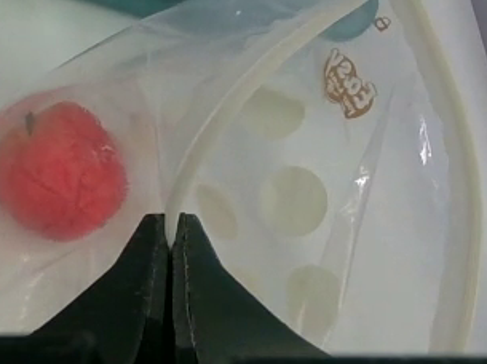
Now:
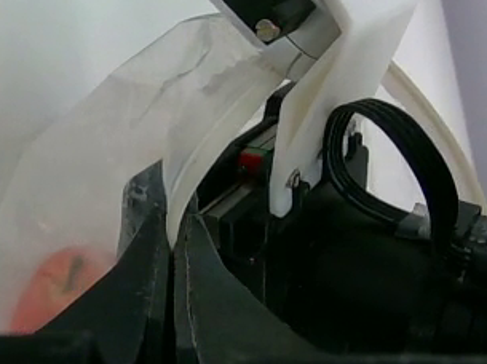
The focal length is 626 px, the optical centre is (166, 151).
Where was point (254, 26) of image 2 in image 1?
moved
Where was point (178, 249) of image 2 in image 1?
on the gripper
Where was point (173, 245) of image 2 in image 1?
on the gripper
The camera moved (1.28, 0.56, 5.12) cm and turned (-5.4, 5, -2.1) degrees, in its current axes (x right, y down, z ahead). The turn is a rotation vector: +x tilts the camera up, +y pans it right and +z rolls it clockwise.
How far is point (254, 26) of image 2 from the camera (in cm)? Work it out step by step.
In image 1: it moved, so can't triangulate
Depth ≈ 14.9 cm
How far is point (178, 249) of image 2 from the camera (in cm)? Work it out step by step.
In image 1: it moves with the camera, so can't triangulate
Depth ≈ 12.0 cm
